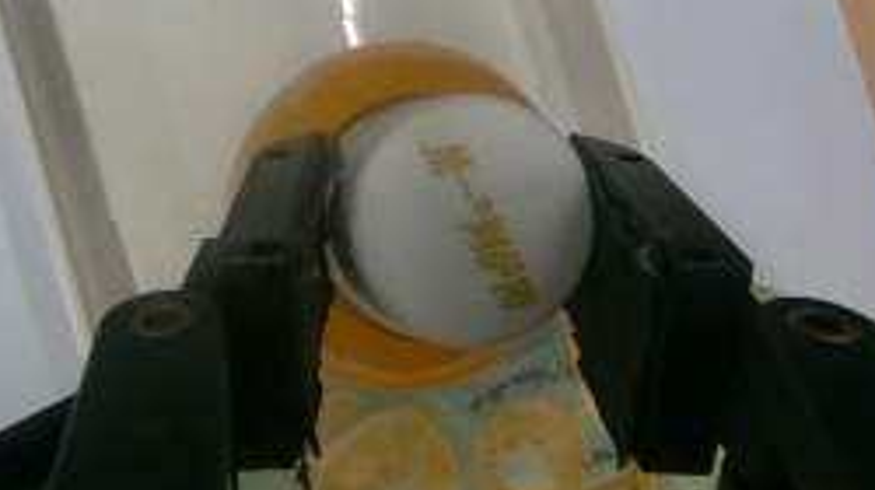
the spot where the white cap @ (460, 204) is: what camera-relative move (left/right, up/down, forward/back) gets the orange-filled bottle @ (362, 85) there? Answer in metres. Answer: 0.012 m to the right / 0.018 m down / 0.042 m back.
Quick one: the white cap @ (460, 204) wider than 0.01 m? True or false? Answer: True.
